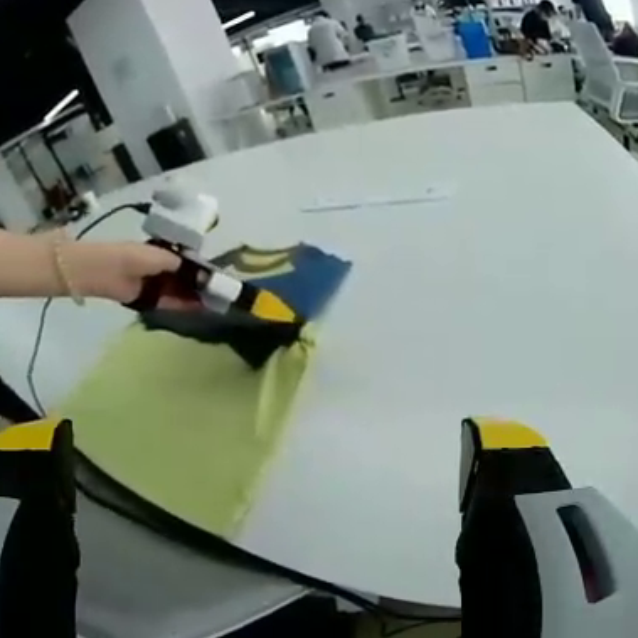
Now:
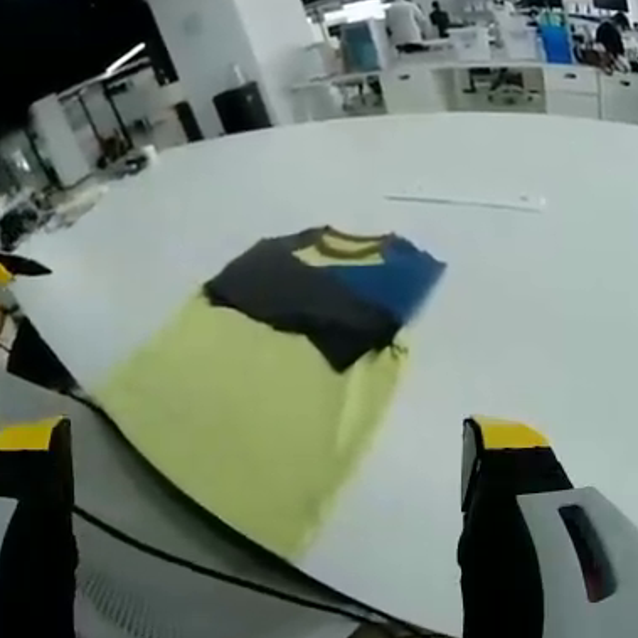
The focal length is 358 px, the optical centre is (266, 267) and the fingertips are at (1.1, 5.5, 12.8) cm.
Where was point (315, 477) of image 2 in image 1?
[241, 463]
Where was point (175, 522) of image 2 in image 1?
[125, 516]
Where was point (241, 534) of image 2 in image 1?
[181, 519]
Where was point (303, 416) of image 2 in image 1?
[227, 412]
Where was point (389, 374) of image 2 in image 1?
[299, 366]
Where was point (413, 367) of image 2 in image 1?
[321, 357]
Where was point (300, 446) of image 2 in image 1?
[225, 438]
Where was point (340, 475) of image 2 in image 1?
[262, 460]
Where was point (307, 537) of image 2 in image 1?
[237, 516]
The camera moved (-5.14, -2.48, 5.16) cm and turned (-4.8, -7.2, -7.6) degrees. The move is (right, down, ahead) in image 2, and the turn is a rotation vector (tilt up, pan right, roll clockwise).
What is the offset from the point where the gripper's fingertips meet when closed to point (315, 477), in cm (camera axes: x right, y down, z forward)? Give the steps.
In image 1: (241, 463)
Lens distortion: too large to triangulate
Depth by eye ≈ 27.3 cm
Right of the camera ≈ 4.3 cm
Down from the camera ≈ 18.4 cm
Offset = (right, down, depth) - fingertips = (4.3, 18.4, 27.3) - (1.1, 5.5, 12.8) = (3.2, 12.9, 14.5) cm
Between the fingers? no
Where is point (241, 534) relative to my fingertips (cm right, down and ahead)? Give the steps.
In image 1: (181, 519)
Lens distortion: too large to triangulate
Depth by eye ≈ 24.7 cm
Right of the camera ≈ -2.2 cm
Down from the camera ≈ 23.3 cm
Offset = (right, down, depth) - fingertips = (-2.2, 23.3, 24.7) - (1.1, 5.5, 12.8) = (-3.3, 17.8, 11.9) cm
Between the fingers? no
